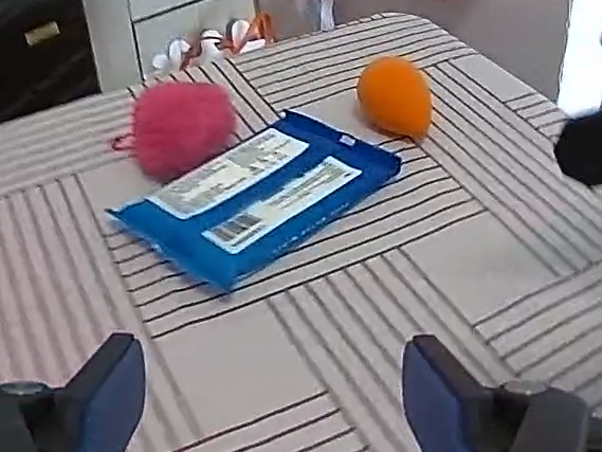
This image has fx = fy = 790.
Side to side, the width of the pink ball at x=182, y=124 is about 6 centimetres.
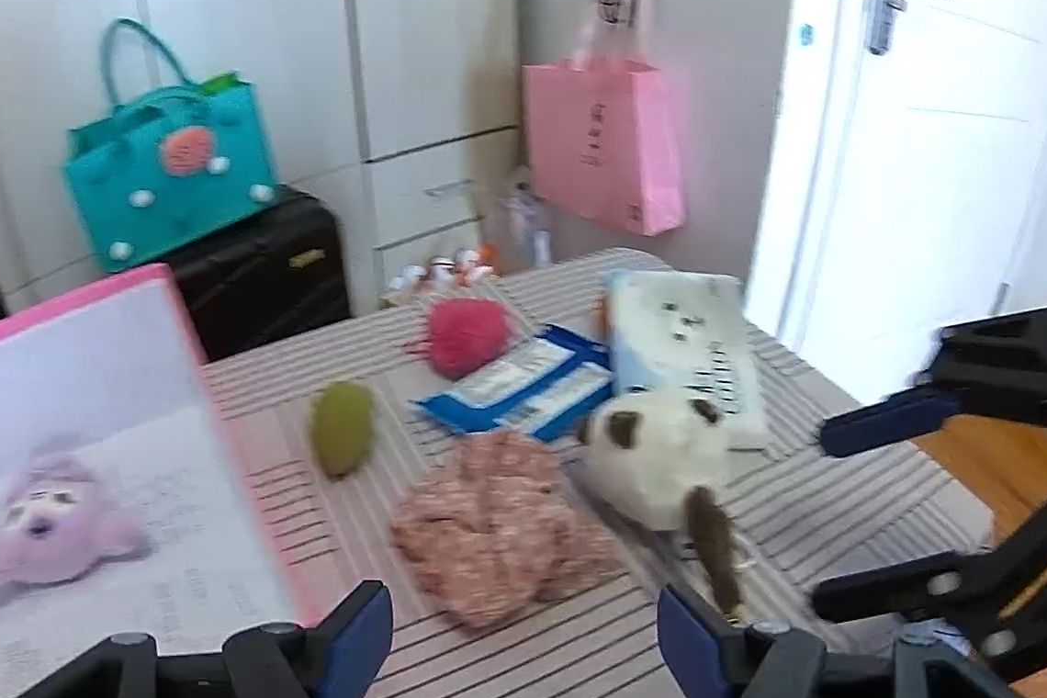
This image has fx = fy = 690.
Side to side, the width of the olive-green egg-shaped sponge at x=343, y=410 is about 4 centimetres.
